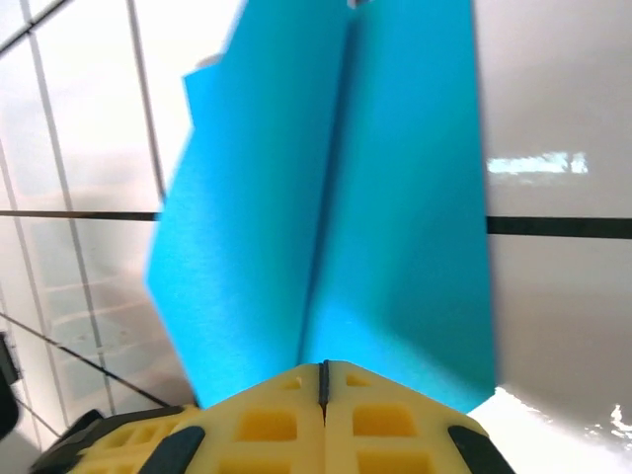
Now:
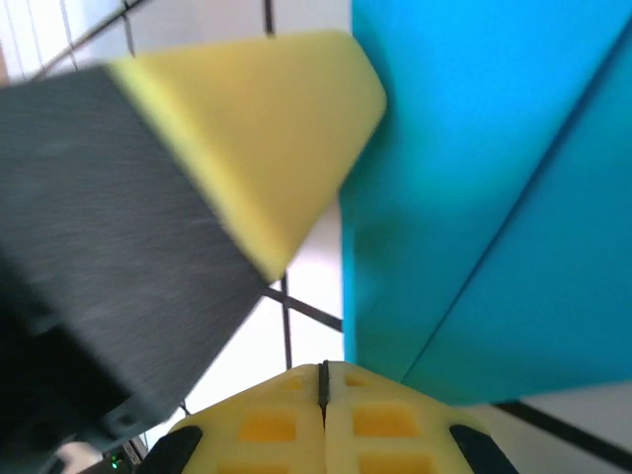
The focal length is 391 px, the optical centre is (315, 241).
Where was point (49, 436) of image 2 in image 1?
out of view
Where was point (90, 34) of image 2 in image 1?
[36, 212]
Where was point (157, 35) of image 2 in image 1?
[98, 241]
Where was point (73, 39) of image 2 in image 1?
[18, 207]
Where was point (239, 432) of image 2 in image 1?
on the gripper
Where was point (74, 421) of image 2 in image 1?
out of view
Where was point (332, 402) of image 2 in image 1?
on the gripper
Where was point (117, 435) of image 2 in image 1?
out of view
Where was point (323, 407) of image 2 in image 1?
on the gripper
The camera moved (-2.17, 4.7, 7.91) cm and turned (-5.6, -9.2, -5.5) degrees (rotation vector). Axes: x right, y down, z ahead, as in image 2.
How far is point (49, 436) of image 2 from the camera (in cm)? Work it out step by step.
Same point in image 1: out of view, so can't triangulate
Estimated depth ≈ 7.0 cm
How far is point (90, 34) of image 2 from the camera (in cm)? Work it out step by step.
Same point in image 1: (36, 212)
Lens distortion: small
With the camera's turn undone = (36, 212) rotated by (5.6, 9.2, 5.5) degrees = (124, 156)
Shift in y = 156 - 34 = 122 px
Pixels from centre = 156 - 241 = -85 px
Depth = (focal length × move down - pixels from centre × move ahead) / shift = (391 × 4.7 - (-85) × 7.91) / 122 = (1837.7 - (-672.35)) / 122 = 2510.05 / 122 = 20.6 cm
